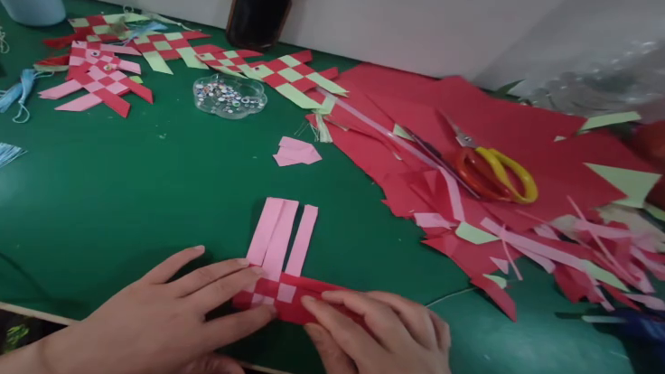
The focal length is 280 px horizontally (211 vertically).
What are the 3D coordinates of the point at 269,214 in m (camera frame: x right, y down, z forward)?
(-0.063, 0.039, 0.292)

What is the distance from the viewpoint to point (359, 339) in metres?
0.224

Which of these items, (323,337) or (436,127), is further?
(436,127)

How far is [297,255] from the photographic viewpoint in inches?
11.25

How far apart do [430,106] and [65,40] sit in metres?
0.550

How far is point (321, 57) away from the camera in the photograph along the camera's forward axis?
1.596 feet

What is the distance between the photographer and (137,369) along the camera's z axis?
14.5 cm

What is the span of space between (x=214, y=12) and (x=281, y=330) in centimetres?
57.2

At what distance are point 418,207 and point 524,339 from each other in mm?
176

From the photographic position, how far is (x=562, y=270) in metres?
0.430

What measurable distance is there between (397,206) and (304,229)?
4.75 inches

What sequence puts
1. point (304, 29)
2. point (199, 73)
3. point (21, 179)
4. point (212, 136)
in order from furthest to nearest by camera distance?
point (304, 29)
point (199, 73)
point (212, 136)
point (21, 179)

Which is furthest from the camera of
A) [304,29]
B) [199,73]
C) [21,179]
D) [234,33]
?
[304,29]

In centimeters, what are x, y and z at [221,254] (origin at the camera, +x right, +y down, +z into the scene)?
(-10.0, 8.5, 25.1)

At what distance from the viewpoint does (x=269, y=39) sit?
1.417 ft

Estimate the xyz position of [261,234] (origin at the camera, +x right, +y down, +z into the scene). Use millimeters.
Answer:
(-68, 63, 279)

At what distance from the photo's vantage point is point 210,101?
13.55 inches

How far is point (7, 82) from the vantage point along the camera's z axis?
0.224m

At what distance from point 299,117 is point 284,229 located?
0.208 meters

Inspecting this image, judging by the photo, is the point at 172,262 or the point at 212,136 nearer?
the point at 172,262

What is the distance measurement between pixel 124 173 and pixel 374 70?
17.90 inches

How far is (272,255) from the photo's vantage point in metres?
0.274

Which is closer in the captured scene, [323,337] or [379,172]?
[323,337]
